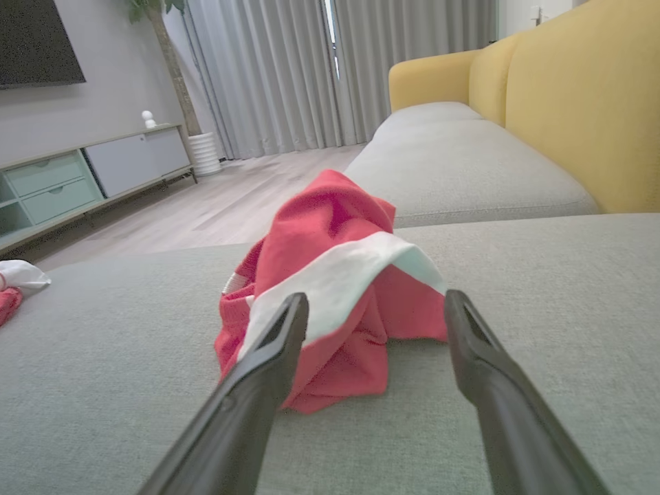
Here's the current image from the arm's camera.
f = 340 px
Query: Can you estimate how far the garment at (336, 226) is from the spot at (87, 462), in centimeters? No need to be exact.
Result: 21cm.
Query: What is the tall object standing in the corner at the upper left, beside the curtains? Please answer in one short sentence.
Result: It is a potted plant with a tall trunk.
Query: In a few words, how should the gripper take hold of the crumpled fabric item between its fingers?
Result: Pinch a raised fold gently.
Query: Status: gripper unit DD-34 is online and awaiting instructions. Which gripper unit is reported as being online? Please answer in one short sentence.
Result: The gripper unit reported as online is DD-34.
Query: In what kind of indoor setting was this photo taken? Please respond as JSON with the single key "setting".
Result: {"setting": "living room"}
